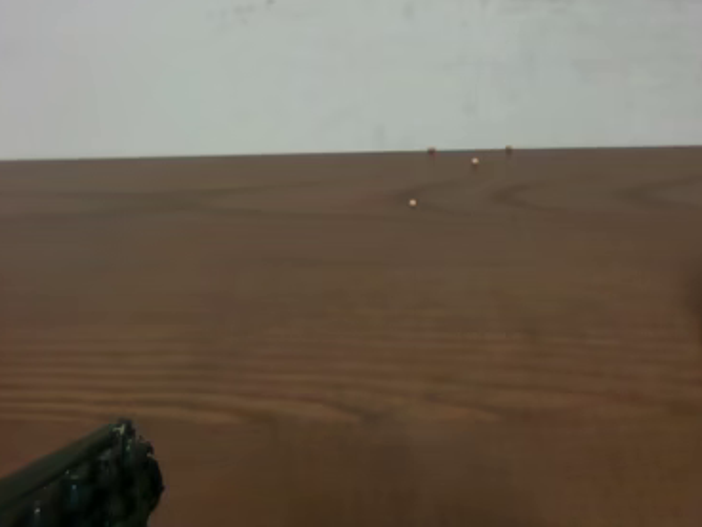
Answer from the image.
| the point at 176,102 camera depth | 617 mm |
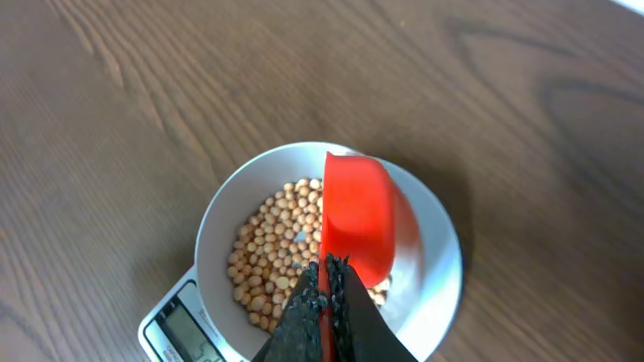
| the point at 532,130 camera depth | 254 mm |
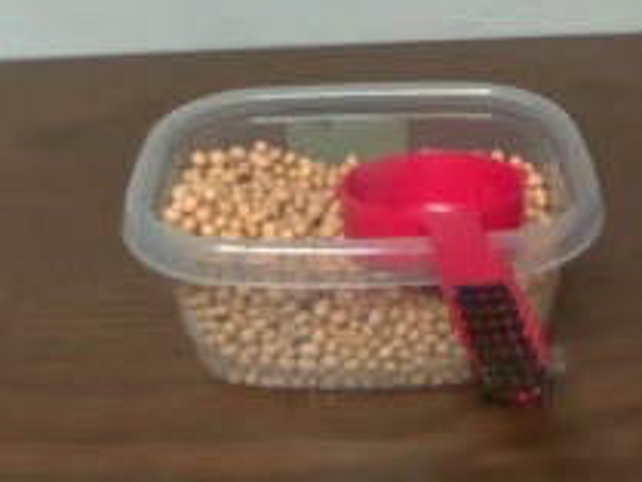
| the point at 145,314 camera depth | 402 mm |
